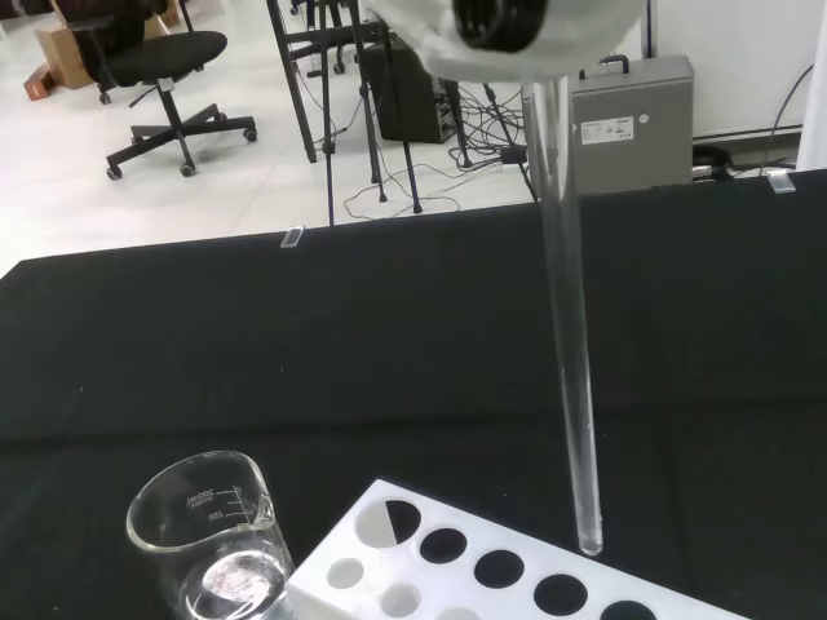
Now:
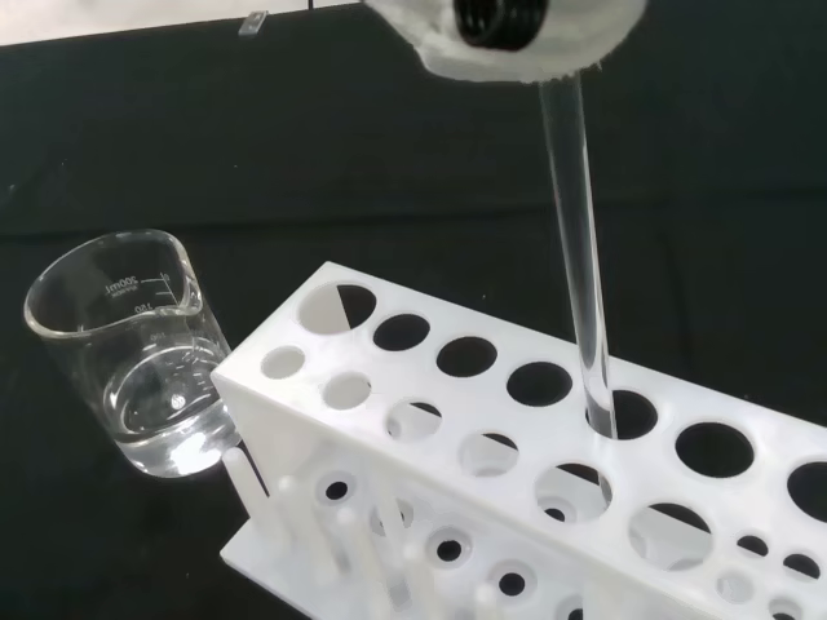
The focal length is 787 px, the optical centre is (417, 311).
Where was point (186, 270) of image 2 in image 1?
[261, 487]
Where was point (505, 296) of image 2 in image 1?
[524, 496]
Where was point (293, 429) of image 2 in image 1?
out of view
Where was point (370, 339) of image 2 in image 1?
[417, 551]
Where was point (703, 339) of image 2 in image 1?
[698, 539]
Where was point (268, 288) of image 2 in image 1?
[313, 488]
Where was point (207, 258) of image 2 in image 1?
[259, 459]
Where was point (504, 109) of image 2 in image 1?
[514, 319]
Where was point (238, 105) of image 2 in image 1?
[281, 313]
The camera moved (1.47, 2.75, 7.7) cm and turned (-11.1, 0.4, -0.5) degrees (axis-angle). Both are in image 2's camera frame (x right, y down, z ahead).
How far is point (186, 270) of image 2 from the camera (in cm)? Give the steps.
In image 1: (261, 487)
Lens distortion: small
With the camera's turn undone = (261, 487) rotated by (11.1, -0.4, 0.5) degrees = (258, 330)
Shift in x = 258 - 186 = 72 px
Pixels from centre = 258 - 417 = -159 px
Depth = (focal length × move right - pixels from centre × move ahead) / shift = (787 × 1.47 - (-159) × 7.7) / 72 = (1156.89 - (-1224.3)) / 72 = 2381.19 / 72 = 33.1 cm
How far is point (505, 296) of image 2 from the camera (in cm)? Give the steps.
In image 1: (524, 496)
Lens distortion: small
With the camera's turn undone = (524, 496) rotated by (11.1, -0.4, 0.5) degrees = (515, 341)
Shift in y = 341 - 296 = 45 px
Pixels from centre = 341 - 311 = 30 px
Depth = (focal length × move down - pixels from centre × move ahead) / shift = (787 × 2.75 - 30 × 7.7) / 45 = (2164.25 - 231) / 45 = 1933.25 / 45 = 43.0 cm
